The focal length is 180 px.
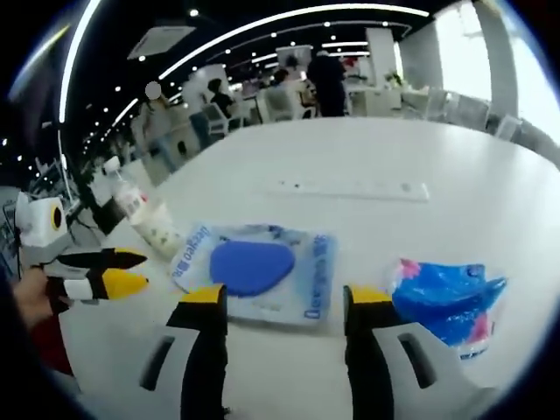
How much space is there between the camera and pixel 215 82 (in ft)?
7.30

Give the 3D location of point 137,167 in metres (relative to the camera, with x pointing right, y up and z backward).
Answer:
(-1.516, 0.402, -1.455)

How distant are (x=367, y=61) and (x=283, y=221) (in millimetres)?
5854

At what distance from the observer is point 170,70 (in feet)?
10.40

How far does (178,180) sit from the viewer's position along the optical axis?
519 millimetres

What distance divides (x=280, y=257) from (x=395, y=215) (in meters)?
0.17

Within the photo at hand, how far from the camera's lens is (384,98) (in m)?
2.08

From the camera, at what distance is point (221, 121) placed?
239.7cm

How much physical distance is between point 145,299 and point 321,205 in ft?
1.00

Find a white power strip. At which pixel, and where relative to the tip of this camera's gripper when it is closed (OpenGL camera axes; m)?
[350, 188], offset (0.100, 0.085, -0.168)

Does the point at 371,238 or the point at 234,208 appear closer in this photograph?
the point at 371,238

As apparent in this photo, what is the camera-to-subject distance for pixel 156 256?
257 millimetres

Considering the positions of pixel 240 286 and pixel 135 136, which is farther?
pixel 135 136

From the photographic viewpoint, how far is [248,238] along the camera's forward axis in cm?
24.1

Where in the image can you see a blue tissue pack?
(446, 293)

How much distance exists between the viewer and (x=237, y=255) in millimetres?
215

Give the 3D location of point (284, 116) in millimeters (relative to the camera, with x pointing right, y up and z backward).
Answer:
(10, 1157, -2206)

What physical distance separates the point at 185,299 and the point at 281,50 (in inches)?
128.86

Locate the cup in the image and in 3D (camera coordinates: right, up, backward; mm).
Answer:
(157, 229), at (-182, -34, -222)
